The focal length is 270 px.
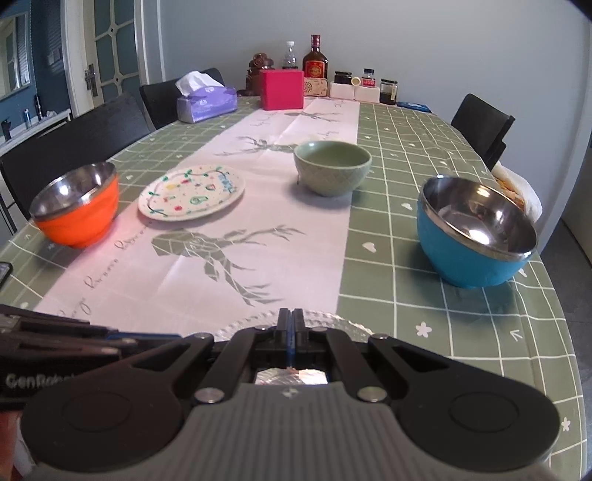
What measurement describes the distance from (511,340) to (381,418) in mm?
228

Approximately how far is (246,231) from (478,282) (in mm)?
238

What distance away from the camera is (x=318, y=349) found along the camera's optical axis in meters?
0.092

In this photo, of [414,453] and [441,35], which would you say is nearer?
[414,453]

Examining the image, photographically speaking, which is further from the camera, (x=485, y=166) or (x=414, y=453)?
(x=485, y=166)

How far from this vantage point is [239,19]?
34.03 inches

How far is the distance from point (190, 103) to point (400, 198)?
594 mm

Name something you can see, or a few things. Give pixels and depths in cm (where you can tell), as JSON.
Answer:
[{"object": "orange bowl", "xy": [79, 207], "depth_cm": 22.9}, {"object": "patterned plate", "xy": [192, 192], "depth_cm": 35.7}, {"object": "dark phone", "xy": [4, 271]}, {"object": "glass plate", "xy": [345, 327]}, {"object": "pink box", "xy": [281, 88], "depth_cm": 70.8}, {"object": "green bowl", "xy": [333, 165]}]

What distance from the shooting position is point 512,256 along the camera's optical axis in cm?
16.6

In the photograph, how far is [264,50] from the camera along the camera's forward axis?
3.086 feet

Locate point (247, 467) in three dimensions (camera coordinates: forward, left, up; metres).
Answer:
(0.036, 0.007, -0.036)

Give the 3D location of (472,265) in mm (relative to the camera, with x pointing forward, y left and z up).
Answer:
(189, -146, -12)

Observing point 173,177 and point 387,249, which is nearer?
point 387,249

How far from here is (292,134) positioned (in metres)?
0.557

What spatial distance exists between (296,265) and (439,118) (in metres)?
0.897

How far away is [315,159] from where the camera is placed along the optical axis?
1.227 feet

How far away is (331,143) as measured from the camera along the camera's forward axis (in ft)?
1.219

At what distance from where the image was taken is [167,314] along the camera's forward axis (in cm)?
21.2
